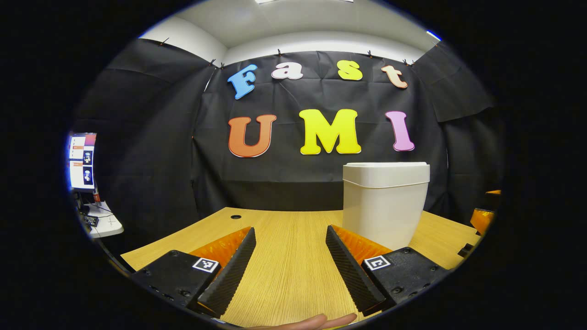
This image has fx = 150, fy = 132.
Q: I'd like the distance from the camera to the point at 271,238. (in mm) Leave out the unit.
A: 414
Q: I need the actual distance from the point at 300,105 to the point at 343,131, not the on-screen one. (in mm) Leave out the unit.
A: 297
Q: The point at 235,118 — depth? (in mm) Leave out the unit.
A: 802
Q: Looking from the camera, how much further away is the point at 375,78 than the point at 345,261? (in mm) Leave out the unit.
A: 625
